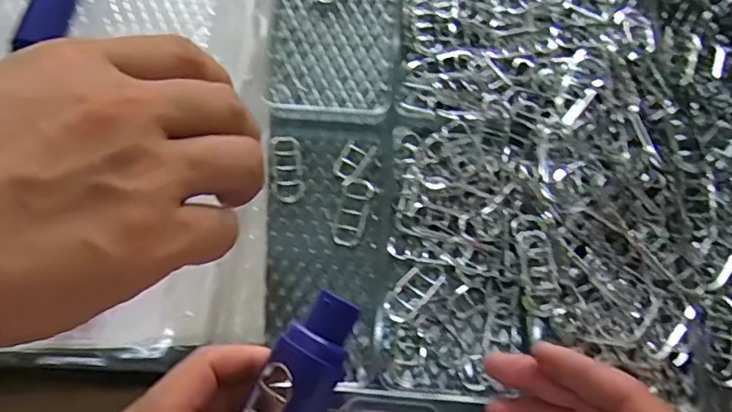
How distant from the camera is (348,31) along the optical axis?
0.467m

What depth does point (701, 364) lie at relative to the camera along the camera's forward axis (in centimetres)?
35.3

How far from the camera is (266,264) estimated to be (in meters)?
0.398

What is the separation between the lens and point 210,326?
1.218 ft

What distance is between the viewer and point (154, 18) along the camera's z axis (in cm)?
46.1

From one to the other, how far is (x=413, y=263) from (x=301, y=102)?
162 millimetres

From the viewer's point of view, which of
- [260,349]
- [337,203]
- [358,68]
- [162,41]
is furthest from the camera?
[358,68]

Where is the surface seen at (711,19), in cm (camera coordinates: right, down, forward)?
(29.0, -15.6, 46.4)

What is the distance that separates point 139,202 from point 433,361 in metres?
0.258

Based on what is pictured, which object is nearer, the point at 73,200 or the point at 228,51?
the point at 73,200

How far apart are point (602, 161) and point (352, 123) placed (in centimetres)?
18.7

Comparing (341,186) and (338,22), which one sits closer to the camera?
(341,186)

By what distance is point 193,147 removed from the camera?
0.184 m

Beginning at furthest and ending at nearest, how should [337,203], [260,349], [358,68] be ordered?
[358,68] → [337,203] → [260,349]

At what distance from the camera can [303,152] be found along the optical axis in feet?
1.393

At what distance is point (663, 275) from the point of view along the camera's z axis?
1.223 feet

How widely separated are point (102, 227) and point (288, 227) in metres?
0.245

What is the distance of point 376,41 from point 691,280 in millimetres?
298

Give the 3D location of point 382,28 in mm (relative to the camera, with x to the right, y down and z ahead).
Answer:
(14, -153, 466)

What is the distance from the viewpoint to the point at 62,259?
5.94 inches

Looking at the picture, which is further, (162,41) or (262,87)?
(262,87)

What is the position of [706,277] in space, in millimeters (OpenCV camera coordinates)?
(228, 48, 368)
